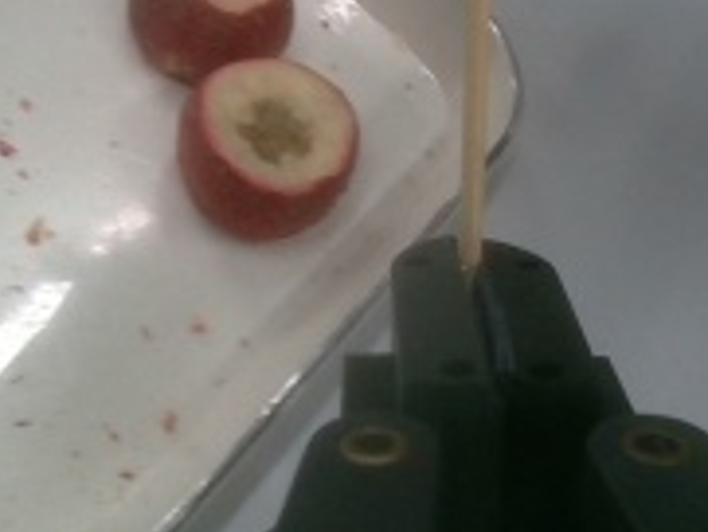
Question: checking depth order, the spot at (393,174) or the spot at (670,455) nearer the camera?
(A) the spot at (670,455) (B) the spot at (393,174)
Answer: A

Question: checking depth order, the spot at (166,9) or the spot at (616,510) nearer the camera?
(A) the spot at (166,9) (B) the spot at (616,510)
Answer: B

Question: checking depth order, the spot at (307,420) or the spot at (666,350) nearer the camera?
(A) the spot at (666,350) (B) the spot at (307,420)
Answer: B

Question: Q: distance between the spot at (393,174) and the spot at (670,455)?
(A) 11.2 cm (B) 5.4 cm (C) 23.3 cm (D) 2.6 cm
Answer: A

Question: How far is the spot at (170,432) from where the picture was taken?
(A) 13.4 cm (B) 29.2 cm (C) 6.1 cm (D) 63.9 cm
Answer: A

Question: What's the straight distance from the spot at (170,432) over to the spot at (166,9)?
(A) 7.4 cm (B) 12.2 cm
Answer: A

